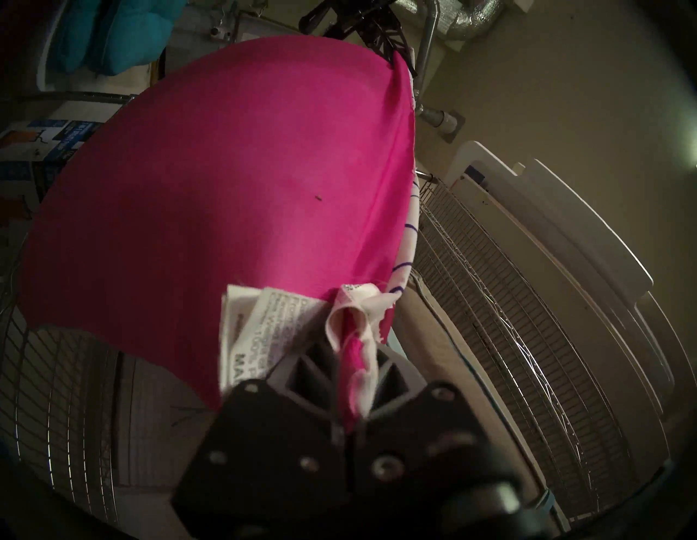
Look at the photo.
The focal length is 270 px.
1. Which has more distance from the camera: the spot at pixel (213, 503) or the spot at pixel (549, 202)?
the spot at pixel (549, 202)
2. I'd like the distance from the camera to the spot at pixel (483, 117). (in meters)
2.14 m
3. From the camera, how far is the spot at pixel (535, 82) (meters)?
1.70 m
